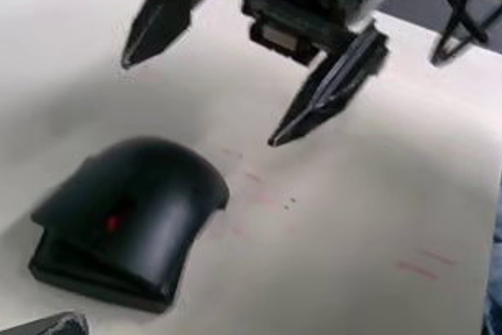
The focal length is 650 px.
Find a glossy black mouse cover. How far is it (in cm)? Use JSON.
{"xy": [123, 220], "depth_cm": 25.7}
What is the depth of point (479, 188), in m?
0.422
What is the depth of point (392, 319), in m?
0.293
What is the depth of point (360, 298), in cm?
30.0
